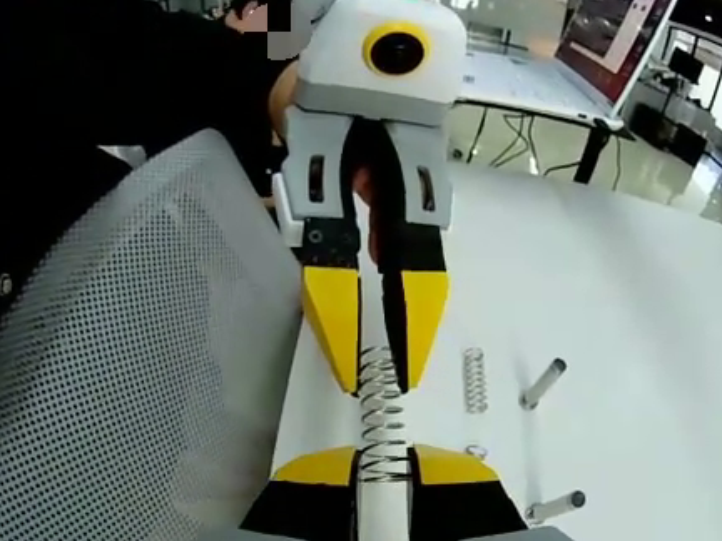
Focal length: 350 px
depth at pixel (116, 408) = 0.16 meters
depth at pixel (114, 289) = 0.17 meters
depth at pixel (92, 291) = 0.16 meters
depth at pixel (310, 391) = 0.26 meters
